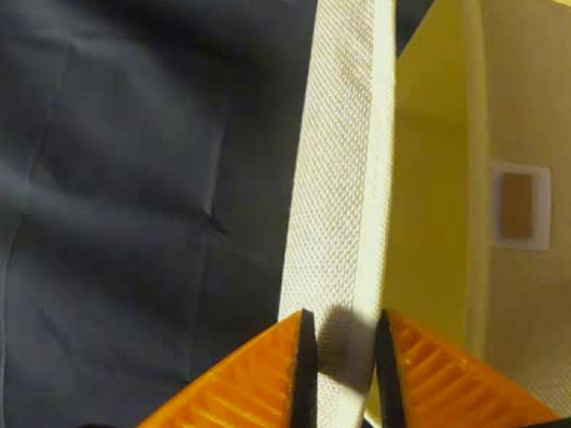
Measure the straight-line distance from the spot at pixel (285, 112) to the spot at pixel (3, 53). In mm, please. No need to be exact. Answer in JSON.
=> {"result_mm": 654}
How far off is the spot at pixel (227, 238) from whoever took this picture? In mm, please. No need to be exact. Answer in JSON.
=> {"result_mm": 851}
Would the spot at pixel (64, 349) be more than 1000 mm from the camera in this shot? Answer in JSON.
=> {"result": false}
Depth reading at the spot at pixel (248, 168)? In mm, please. No need to be exact. Answer in JSON.
=> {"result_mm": 862}
Can you measure the spot at pixel (227, 238) to the spot at pixel (248, 168)? In mm, please. No need to be exact. Answer in JSON.
=> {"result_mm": 146}
For this image, determine the depth of the spot at pixel (3, 53). In mm, please. No need to be exact. Answer in JSON.
=> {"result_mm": 889}
Is it the spot at pixel (285, 112) or the spot at pixel (483, 411) that's closer to the camera? Answer in JSON.
=> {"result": "spot at pixel (483, 411)"}
what depth is the spot at pixel (273, 73) at
In mm, please. No need to be exact. Answer in JSON.
=> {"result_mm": 880}
